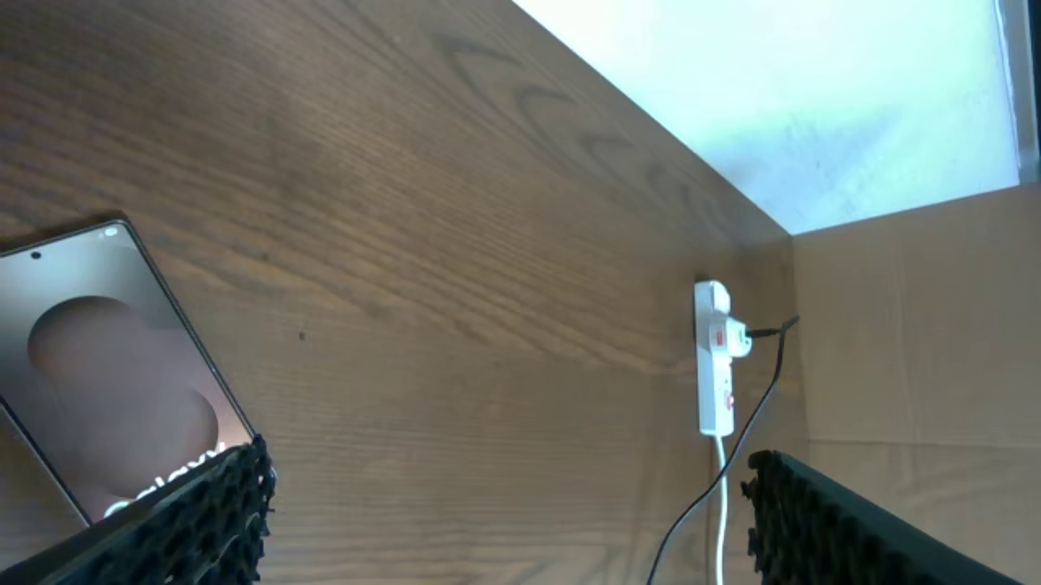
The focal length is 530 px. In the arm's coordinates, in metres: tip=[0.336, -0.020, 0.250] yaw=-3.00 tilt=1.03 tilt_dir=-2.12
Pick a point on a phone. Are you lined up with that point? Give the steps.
Phone: pixel (121, 407)
Spot straight below the gripper: (157, 447)
Gap right in the image ≈ -0.019 m
Gap up in the image ≈ 0.019 m
Image right, in the arm's axes = (cos(yaw), sin(yaw)) = (cos(-3.00), sin(-3.00)) = (-0.990, -0.141)
Image up, in the arm's axes = (-sin(yaw), cos(yaw)) = (0.141, -0.990)
Move = gap right × image right + gap up × image up = -0.019 × (-0.990, -0.141) + 0.019 × (0.141, -0.990) = (0.021, -0.016) m
New position = tip + move = (0.336, -0.020) + (0.021, -0.016) = (0.357, -0.036) m
Length of the move = √(0.021² + (-0.016)²) = 0.026 m
Lined up (within 0.02 m)? 0.026 ≥ 0.02, so no
